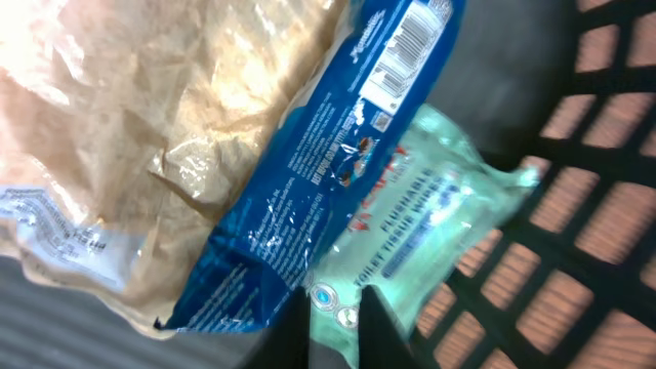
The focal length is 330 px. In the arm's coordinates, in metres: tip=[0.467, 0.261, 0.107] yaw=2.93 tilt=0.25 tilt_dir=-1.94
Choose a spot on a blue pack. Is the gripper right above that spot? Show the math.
Blue pack: at (331, 148)
Where the gripper would land: (322, 243)
Gap right in the image ≈ 0.003 m
Gap up in the image ≈ 0.040 m
Image right, in the arm's axes = (cos(yaw), sin(yaw)) = (cos(2.93), sin(2.93)) = (-0.978, 0.210)
Image up, in the arm's axes = (-sin(yaw), cos(yaw)) = (-0.210, -0.978)
Move = gap right · image right + gap up · image up = 0.003 · (-0.978, 0.210) + 0.040 · (-0.210, -0.978) = (-0.011, -0.038) m
New position = tip + move = (0.467, 0.261) + (-0.011, -0.038) = (0.456, 0.223) m
Length of the move = √((-0.011)² + (-0.038)²) = 0.040 m
Lined up (within 0.02 m)? 0.040 ≥ 0.02, so no
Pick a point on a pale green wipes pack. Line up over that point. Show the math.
Pale green wipes pack: at (443, 198)
Where the gripper would land: (322, 243)
Gap right in the image ≈ 0.051 m
Gap up in the image ≈ 0.018 m
Image right, in the arm's axes = (cos(yaw), sin(yaw)) = (cos(2.93), sin(2.93)) = (-0.978, 0.210)
Image up, in the arm's axes = (-sin(yaw), cos(yaw)) = (-0.210, -0.978)
Move = gap right · image right + gap up · image up = 0.051 · (-0.978, 0.210) + 0.018 · (-0.210, -0.978) = (-0.054, -0.007) m
New position = tip + move = (0.467, 0.261) + (-0.054, -0.007) = (0.413, 0.254) m
Length of the move = √((-0.054)² + (-0.007)²) = 0.054 m
Lined up before moving (within 0.02 m)? 0.054 ≥ 0.02, so no
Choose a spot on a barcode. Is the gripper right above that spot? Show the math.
Barcode: at (411, 44)
Where the gripper would land: (322, 243)
Gap right in the image ≈ 0.032 m
Gap up in the image ≈ 0.079 m
Image right, in the arm's axes = (cos(yaw), sin(yaw)) = (cos(2.93), sin(2.93)) = (-0.978, 0.210)
Image up, in the arm's axes = (-sin(yaw), cos(yaw)) = (-0.210, -0.978)
Move = gap right · image right + gap up · image up = 0.032 · (-0.978, 0.210) + 0.079 · (-0.210, -0.978) = (-0.048, -0.071) m
New position = tip + move = (0.467, 0.261) + (-0.048, -0.071) = (0.419, 0.190) m
Length of the move = √((-0.048)² + (-0.071)²) = 0.086 m
Lined up (within 0.02 m)? 0.086 ≥ 0.02, so no
